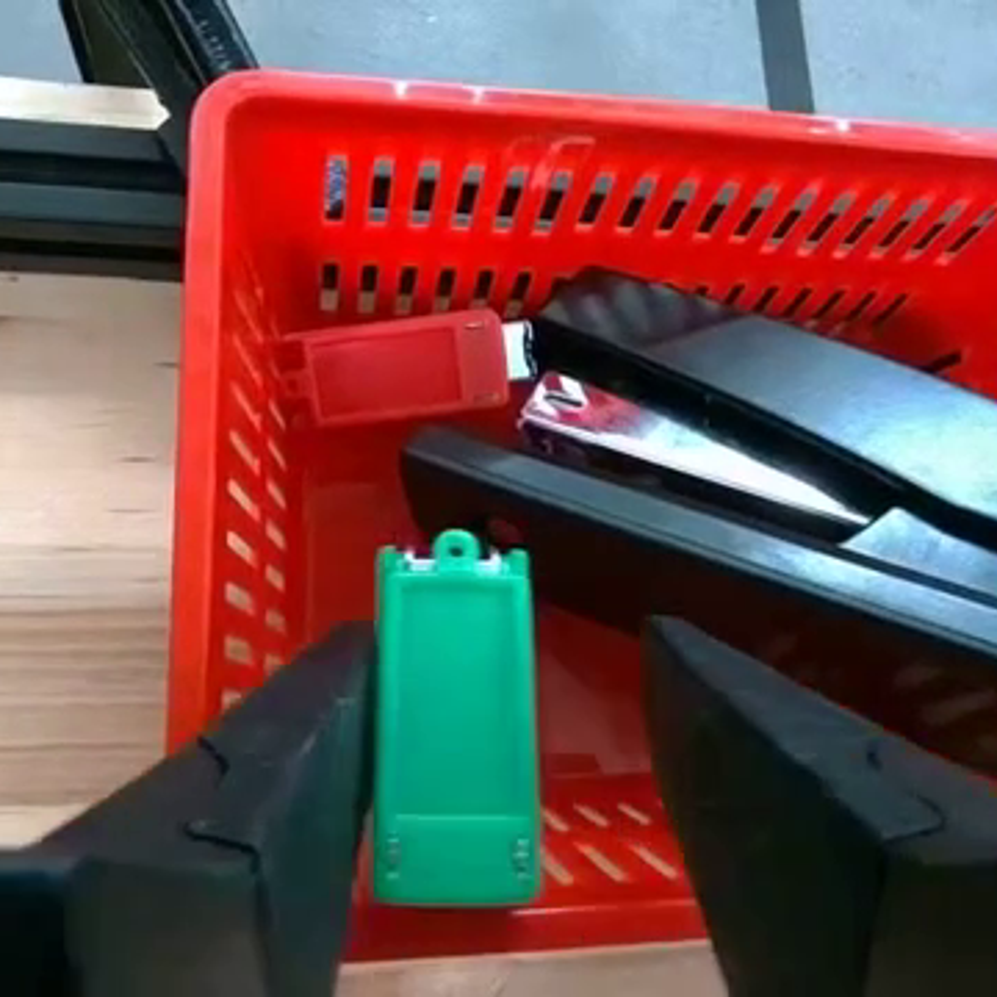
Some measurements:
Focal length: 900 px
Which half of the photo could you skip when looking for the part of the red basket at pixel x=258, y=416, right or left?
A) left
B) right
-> B)
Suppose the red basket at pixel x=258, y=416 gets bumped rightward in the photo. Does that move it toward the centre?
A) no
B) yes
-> B)
